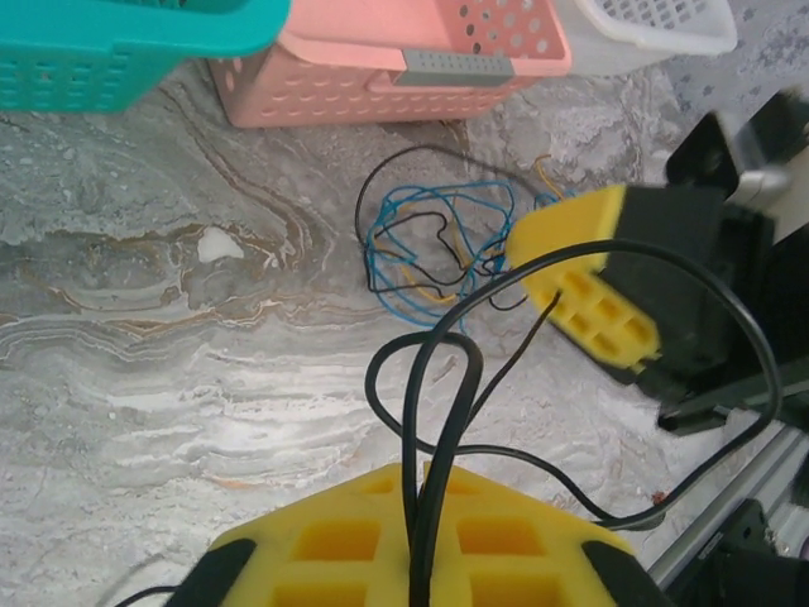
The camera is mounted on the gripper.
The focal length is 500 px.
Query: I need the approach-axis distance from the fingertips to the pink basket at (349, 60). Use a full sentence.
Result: The remaining forward travel before the fingers are even with the pink basket at (349, 60) is 16.3 cm.
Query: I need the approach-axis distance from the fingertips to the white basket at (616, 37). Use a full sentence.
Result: The remaining forward travel before the fingers are even with the white basket at (616, 37) is 29.1 cm.
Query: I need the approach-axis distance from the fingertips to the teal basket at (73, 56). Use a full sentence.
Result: The remaining forward travel before the fingers are even with the teal basket at (73, 56) is 8.0 cm.
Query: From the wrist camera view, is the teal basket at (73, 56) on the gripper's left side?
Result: Yes.
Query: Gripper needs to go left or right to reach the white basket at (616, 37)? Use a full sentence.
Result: Relative to the gripper, the white basket at (616, 37) is on the right.
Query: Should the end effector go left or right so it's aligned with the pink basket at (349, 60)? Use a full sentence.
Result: Measured against the claw, the pink basket at (349, 60) lies left.
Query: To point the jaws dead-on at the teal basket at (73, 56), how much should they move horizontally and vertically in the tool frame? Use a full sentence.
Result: The alignment correction needed for the teal basket at (73, 56) in gripper coordinates is 9.4 cm to the left and 7.5 cm up.
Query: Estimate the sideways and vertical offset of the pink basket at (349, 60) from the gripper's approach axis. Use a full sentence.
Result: The in-plane displacement from the gripper axis to the pink basket at (349, 60) amounts to 2.9 cm to the left and 7.5 cm up.
